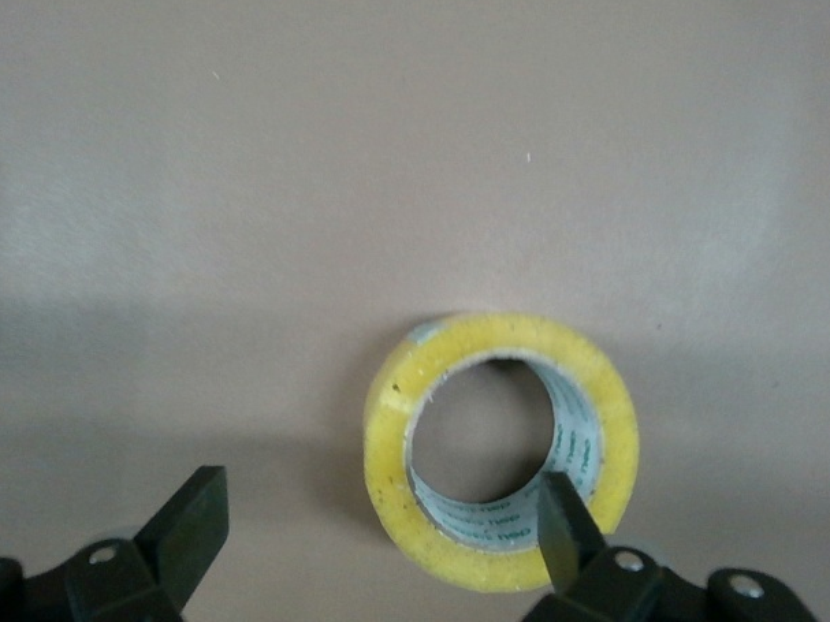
(1) In the gripper's camera frame: up or down to point at the tape located at <427, 539>?
Solution: Down
(2) quick check: the tape located at <427, 539> left or right of the tool tip
Solution: Right
(3) the depth at the tape located at <427, 539>, in mm?
Solution: 203 millimeters
